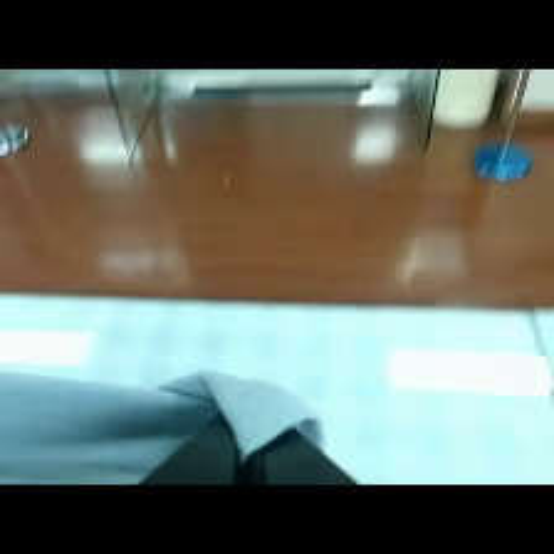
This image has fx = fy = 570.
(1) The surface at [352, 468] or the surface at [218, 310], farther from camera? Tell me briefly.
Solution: The surface at [218, 310], by depth.
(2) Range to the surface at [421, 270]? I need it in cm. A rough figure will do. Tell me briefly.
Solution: That's 93 cm.
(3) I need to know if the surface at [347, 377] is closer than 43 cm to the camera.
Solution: no
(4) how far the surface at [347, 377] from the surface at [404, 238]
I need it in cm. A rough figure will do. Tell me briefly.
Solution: That's roughly 32 cm.
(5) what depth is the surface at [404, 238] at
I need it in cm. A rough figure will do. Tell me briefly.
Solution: Roughly 99 cm from the viewpoint.
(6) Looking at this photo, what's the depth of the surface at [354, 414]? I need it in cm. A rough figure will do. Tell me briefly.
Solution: Around 75 cm.
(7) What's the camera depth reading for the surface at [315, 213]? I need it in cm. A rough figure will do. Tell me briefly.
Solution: I'd say 106 cm.
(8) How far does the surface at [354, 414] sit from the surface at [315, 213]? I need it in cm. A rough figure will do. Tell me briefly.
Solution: Somewhere around 44 cm.
